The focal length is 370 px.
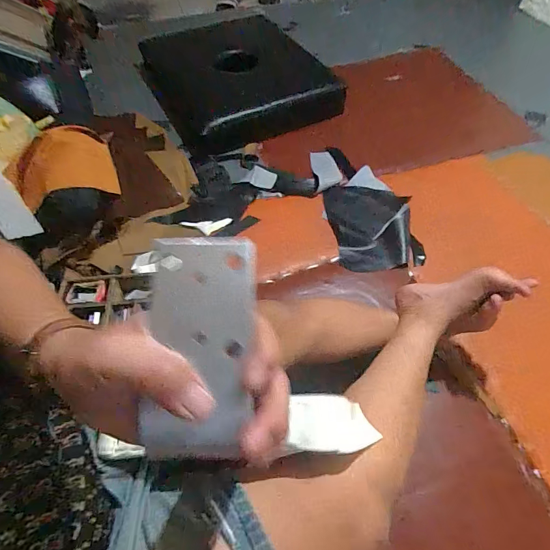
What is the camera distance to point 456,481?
0.673m

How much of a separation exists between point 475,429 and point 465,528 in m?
0.172

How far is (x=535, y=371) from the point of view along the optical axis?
0.802 metres

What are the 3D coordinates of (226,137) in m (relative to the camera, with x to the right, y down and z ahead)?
(-0.169, -0.485, 1.295)

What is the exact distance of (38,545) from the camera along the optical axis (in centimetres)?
31.4

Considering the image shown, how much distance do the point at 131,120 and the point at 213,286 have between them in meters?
1.191

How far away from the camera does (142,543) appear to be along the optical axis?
0.403 m

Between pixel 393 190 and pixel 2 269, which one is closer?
pixel 2 269

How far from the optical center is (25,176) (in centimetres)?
85.5

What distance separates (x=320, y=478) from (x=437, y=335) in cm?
34.6

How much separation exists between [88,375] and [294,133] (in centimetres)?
121.3

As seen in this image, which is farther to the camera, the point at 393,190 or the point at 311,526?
the point at 393,190

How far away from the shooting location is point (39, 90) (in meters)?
0.938

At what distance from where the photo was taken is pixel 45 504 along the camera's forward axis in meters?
0.339

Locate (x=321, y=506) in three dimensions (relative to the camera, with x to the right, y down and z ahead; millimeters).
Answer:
(53, 261, 428)

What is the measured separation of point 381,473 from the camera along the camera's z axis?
18.34 inches

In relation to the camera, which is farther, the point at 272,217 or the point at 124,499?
the point at 272,217

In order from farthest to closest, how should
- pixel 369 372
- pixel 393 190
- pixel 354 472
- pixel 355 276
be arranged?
1. pixel 393 190
2. pixel 355 276
3. pixel 369 372
4. pixel 354 472

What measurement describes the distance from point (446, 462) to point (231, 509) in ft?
1.507

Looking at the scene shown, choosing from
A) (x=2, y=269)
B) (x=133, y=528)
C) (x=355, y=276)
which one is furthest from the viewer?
(x=355, y=276)

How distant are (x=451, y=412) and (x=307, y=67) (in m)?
1.107

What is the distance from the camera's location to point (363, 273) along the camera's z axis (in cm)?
95.1

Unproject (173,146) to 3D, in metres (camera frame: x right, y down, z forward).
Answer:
(-0.306, -0.386, 1.114)
